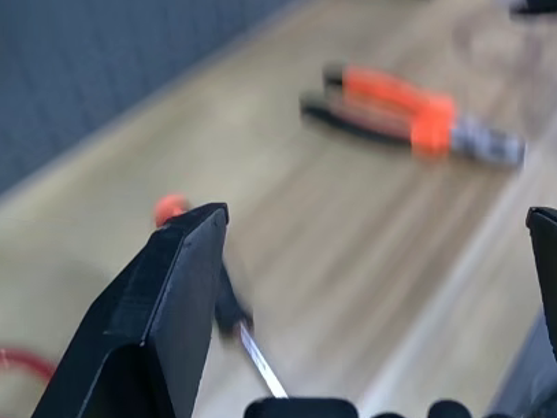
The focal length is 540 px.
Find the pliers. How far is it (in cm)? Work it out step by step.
Location: (371, 104)
Opposite edges: (325, 88), (523, 155)
Size in the image = √((523 - 325)² + (155 - 88)²) = 209 px
Actual size ≈ 15.0 cm
Distance from the camera = focal length · actual size / size in the image = 540 · 15.0 / 209 = 38.8 cm
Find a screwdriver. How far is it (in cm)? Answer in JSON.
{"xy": [234, 318], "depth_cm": 27.3}
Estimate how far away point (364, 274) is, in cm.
30.7
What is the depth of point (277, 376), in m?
0.27
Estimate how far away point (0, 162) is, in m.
0.30
